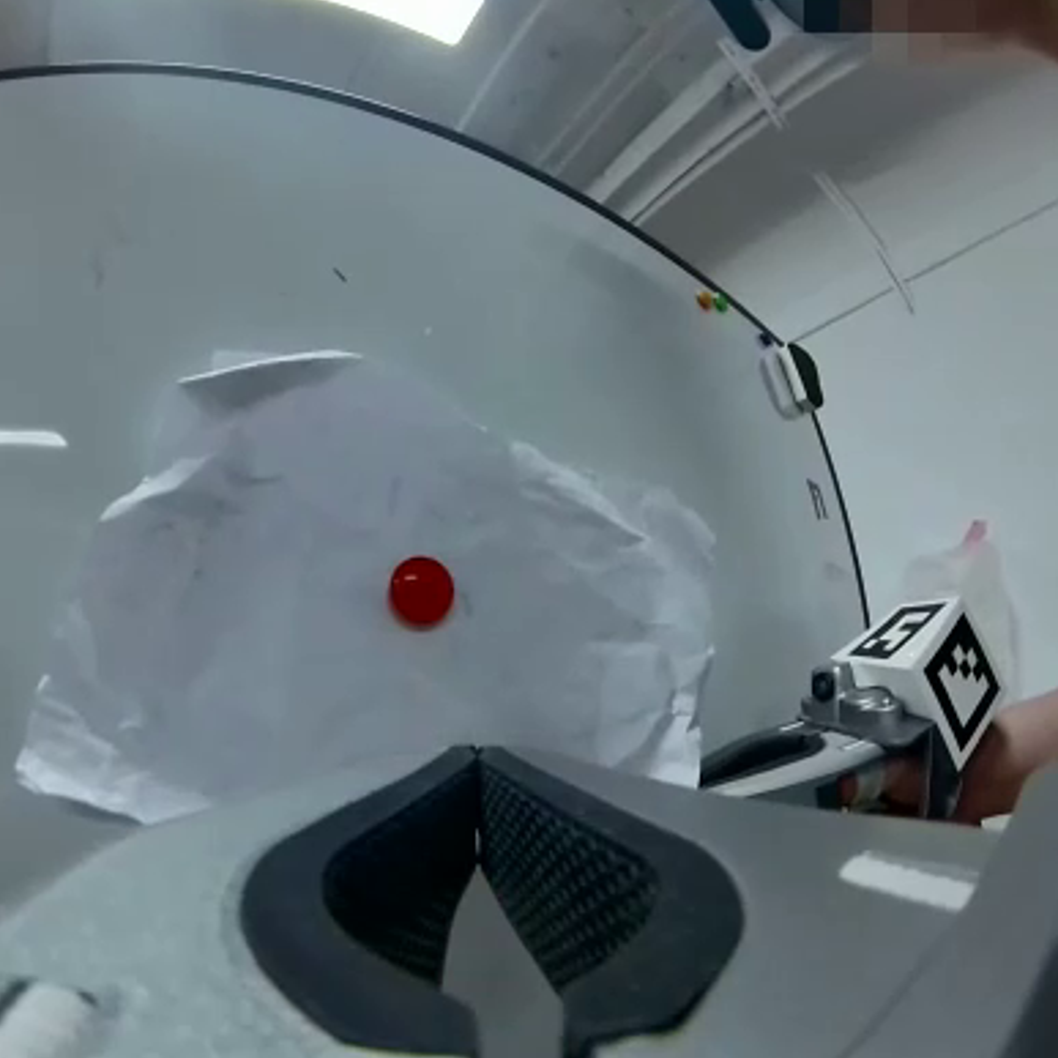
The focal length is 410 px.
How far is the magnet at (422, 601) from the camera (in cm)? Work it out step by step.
True size: about 3.1 cm
Endpoints: (422, 556), (422, 627)
Apparent size = 627 - 556 = 71 px
Depth = focal length * true size / apparent size = 410 * 3.1 / 71 = 17.9 cm
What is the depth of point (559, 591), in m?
0.21
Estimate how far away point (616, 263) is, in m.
0.37
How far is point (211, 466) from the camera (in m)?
0.15
